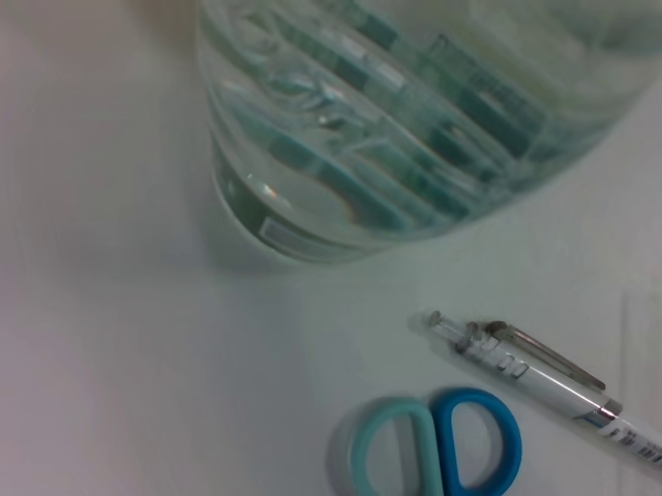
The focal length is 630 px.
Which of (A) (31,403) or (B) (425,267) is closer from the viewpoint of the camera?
(A) (31,403)

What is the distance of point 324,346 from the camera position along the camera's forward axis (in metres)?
0.190

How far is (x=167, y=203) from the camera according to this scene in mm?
186

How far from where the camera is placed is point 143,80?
0.617ft

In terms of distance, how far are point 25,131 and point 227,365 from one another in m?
0.089

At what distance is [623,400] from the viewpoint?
0.667ft

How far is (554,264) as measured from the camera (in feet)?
0.668

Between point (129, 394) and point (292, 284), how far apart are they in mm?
56

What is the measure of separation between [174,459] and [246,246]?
64 millimetres

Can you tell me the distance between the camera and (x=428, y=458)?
189 millimetres

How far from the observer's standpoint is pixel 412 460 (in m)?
0.191

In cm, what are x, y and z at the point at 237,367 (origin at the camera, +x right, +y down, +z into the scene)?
(-2.5, 3.4, 18.5)

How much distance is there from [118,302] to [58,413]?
3.4 cm

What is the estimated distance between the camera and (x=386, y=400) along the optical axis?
191 millimetres

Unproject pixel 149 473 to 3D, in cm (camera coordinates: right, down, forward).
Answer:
(-4.9, 6.3, 17.9)

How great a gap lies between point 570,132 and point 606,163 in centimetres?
1.6

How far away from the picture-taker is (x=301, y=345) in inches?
7.43

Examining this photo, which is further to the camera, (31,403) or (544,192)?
(544,192)

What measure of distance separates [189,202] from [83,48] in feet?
0.179

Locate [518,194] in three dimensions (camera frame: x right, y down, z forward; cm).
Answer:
(6.3, -1.8, 20.4)

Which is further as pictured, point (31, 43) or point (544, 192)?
point (544, 192)
